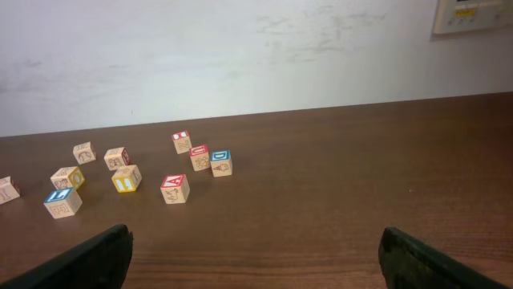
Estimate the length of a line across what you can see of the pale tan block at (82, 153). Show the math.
Physical size ≈ 3.6 cm
Endpoints: (75, 156), (94, 150)
Apparent size = √((94 - 75)² + (156 - 150)²) = 20 px
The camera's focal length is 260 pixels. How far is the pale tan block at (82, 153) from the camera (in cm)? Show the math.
Distance = focal length · physical size / apparent size = 260 · 3.6 / 20 = 46.8 cm
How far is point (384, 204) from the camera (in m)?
0.333
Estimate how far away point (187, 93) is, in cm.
61.5
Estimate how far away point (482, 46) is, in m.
0.544
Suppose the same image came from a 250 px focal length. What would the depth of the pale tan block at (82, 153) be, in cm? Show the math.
Distance = focal length · physical size / apparent size = 250 · 3.6 / 20 = 45.0 cm
